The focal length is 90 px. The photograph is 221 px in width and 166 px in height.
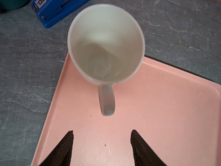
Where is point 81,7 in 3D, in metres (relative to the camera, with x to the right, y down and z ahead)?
(-0.067, -0.159, 0.204)

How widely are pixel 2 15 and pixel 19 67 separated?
106 millimetres

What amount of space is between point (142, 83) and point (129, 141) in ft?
0.383

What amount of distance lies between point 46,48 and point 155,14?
0.889ft

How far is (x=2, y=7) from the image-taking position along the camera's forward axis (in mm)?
156

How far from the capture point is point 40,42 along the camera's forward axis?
0.177 metres

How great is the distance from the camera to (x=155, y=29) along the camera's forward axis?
24.2 cm

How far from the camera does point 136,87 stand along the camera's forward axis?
21.2 cm

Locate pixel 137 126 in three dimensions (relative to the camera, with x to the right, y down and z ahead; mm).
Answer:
(56, 86, 204)

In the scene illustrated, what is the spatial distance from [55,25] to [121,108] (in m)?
0.215

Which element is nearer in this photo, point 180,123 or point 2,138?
point 2,138

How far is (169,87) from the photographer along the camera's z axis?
229 millimetres

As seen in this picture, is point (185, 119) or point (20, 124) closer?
point (20, 124)

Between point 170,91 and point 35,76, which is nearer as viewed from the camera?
point 35,76

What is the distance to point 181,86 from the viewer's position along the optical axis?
9.30 inches

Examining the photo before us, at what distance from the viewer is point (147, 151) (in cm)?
6.9

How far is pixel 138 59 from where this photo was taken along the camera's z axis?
10.9cm

